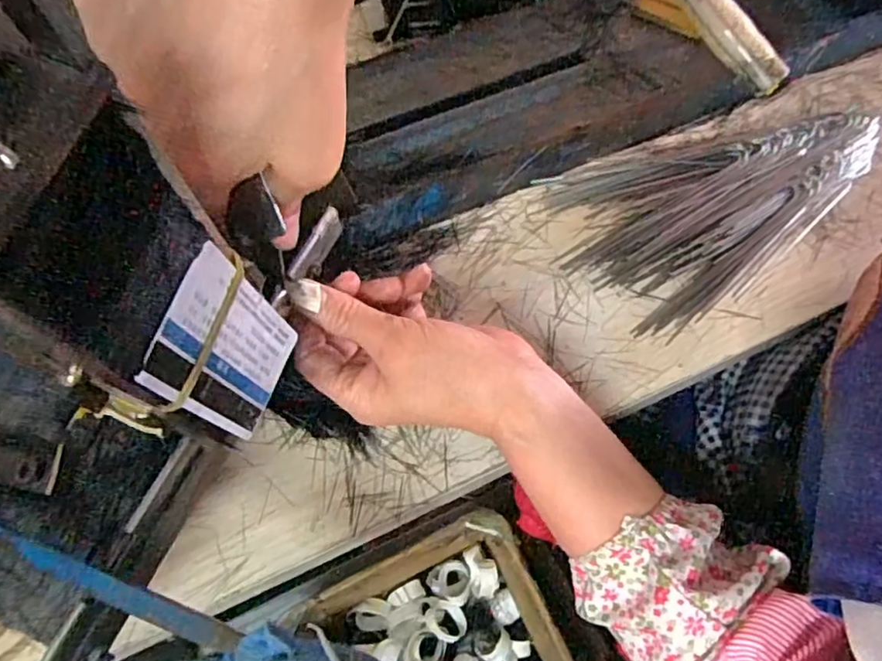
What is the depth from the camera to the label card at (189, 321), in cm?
24.4
